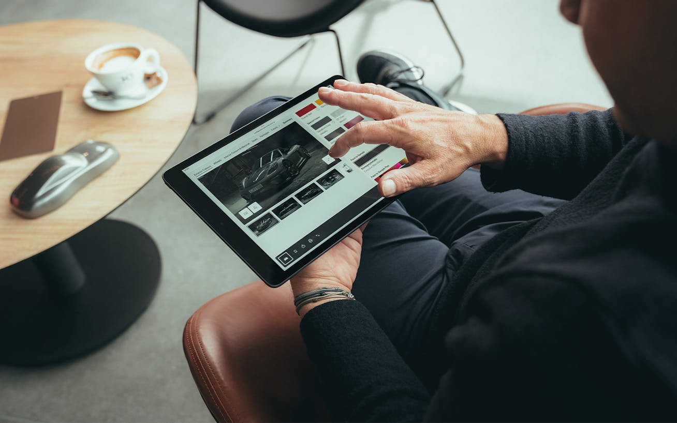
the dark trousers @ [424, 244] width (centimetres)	33.8
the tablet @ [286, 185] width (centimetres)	17.8
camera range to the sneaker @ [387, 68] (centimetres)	110.3
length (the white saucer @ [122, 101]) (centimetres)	12.1
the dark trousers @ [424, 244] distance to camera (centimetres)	76.5
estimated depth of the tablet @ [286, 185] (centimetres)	69.6
